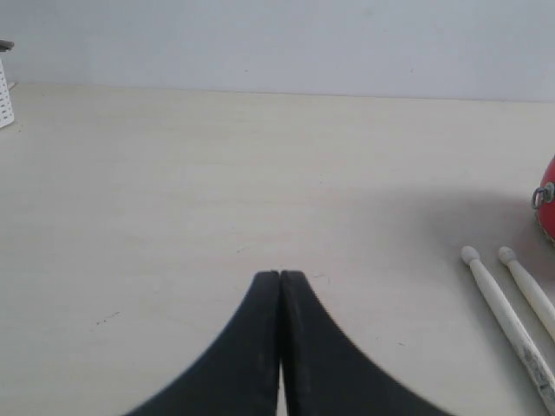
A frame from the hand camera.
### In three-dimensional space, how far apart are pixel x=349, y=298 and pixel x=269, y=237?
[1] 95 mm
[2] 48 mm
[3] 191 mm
[1] 95 mm

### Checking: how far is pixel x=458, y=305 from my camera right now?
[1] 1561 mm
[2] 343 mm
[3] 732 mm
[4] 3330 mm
[2] 343 mm

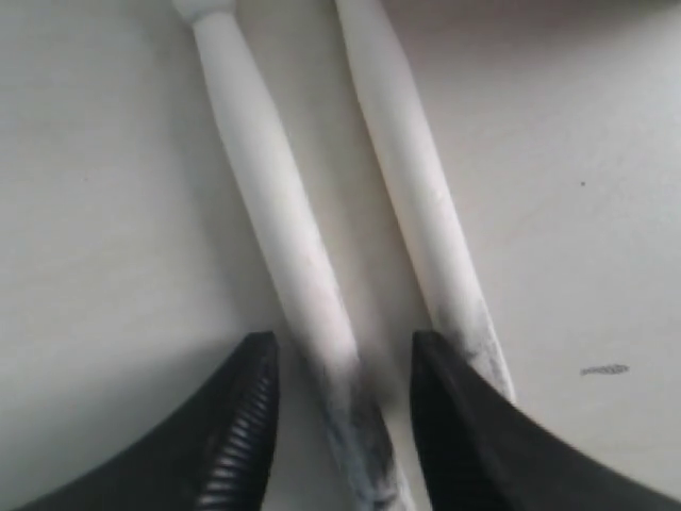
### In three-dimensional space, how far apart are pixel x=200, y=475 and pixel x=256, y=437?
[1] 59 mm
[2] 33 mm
[2] 33 mm

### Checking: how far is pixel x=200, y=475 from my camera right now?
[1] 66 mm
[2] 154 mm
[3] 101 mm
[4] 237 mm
[1] 66 mm

